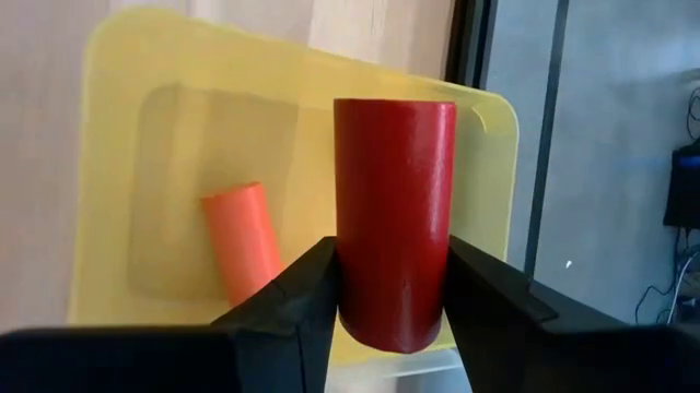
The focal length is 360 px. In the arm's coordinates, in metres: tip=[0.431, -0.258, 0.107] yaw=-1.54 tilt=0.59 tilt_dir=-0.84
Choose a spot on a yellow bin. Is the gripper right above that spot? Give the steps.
Yellow bin: pixel (120, 120)
Going straight down, the gripper lands at: (284, 229)
Gap right in the image ≈ -0.079 m
Gap up in the image ≈ 0.053 m
Image right, in the arm's axes = (cos(yaw), sin(yaw)) = (cos(-1.54), sin(-1.54)) = (0.031, -1.000)
Image up, in the arm's axes = (-sin(yaw), cos(yaw)) = (1.000, 0.031)
Move = gap right × image right + gap up × image up = -0.079 × (0.031, -1.000) + 0.053 × (1.000, 0.031) = (0.051, 0.081) m
New position = tip + move = (0.431, -0.258) + (0.051, 0.081) = (0.482, -0.177) m
Length of the move = √(0.051² + 0.081²) = 0.096 m
Lined up (within 0.02 m)? 0.096 ≥ 0.02, so no
